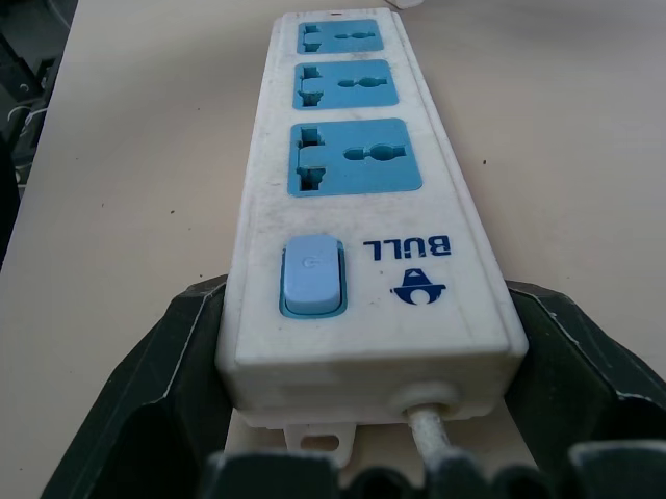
Question: Relative to the camera, is the surface at 352,73 nearer than the surface at 334,126?
Answer: No.

Question: Relative to the camera, is the surface at 353,281 nearer than the surface at 551,252?
Answer: Yes.

Question: The surface at 254,231: more than 4 cm from the lens or not?
Answer: Yes.

Question: Distance of the surface at 222,441 from the lens?
Answer: Roughly 7.2 cm.

Question: Estimate depth: the surface at 213,331.
Answer: Roughly 7.4 cm.

